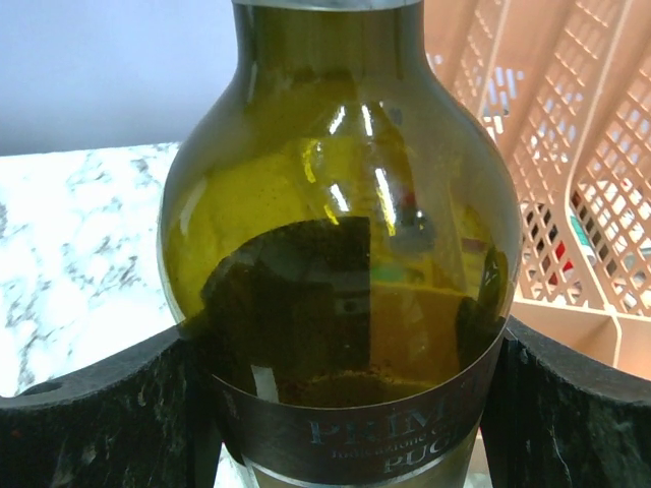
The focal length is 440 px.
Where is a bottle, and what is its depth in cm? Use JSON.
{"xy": [337, 183], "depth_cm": 6.5}
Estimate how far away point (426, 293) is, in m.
0.071
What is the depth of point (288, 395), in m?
0.074
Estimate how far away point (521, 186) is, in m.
0.427
